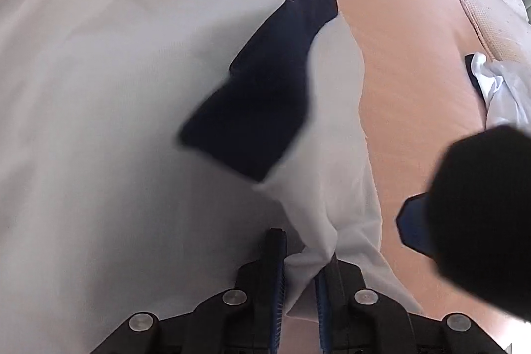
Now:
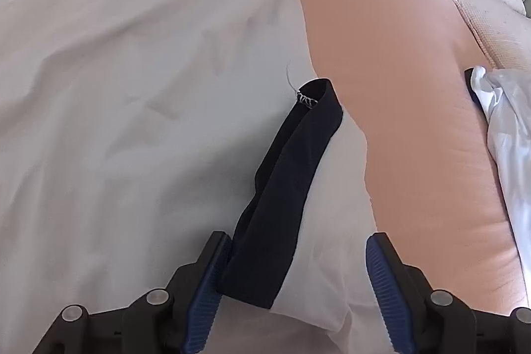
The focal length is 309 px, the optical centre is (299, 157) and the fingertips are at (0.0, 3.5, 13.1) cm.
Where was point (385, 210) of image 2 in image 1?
[376, 168]
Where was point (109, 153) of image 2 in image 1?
[72, 34]
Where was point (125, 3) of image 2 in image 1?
out of view
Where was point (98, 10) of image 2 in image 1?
out of view
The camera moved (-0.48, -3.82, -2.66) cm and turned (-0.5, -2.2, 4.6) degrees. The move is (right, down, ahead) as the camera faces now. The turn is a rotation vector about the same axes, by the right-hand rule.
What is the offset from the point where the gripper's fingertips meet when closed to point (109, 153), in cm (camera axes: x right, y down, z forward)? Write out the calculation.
Same point in image 1: (72, 34)
Lens distortion: too large to triangulate
Depth ~ 12.5 cm
Right of the camera ~ -8.9 cm
Down from the camera ~ -0.2 cm
Offset = (right, down, depth) - fingertips = (-8.9, -0.2, 12.5) - (0.0, 3.5, 13.1) = (-8.9, -3.7, -0.6) cm
Between the fingers? no
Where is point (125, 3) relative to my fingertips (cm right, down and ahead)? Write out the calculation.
Same point in image 1: out of view, so can't triangulate
Depth ~ 15.0 cm
Right of the camera ~ -10.7 cm
Down from the camera ~ -9.5 cm
Offset = (right, down, depth) - fingertips = (-10.7, -9.5, 15.0) - (0.0, 3.5, 13.1) = (-10.7, -13.0, 1.9) cm
Between the fingers? no
